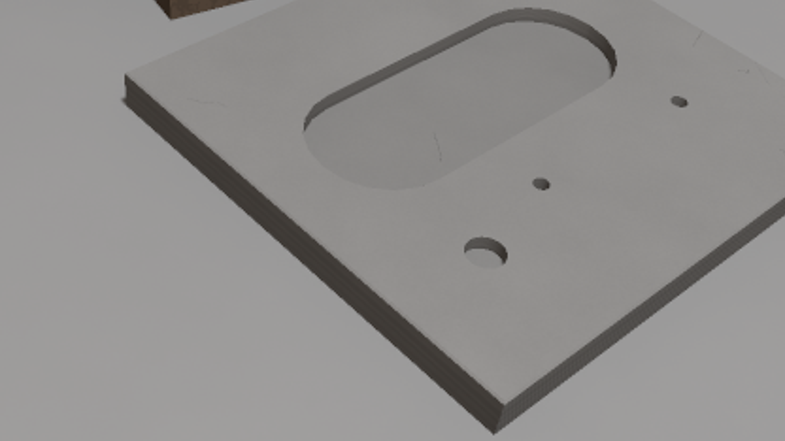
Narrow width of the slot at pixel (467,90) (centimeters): 4
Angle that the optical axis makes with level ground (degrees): 44
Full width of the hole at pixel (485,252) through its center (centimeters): 1
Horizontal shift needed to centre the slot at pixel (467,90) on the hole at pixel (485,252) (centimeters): 6
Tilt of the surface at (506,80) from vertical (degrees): 90
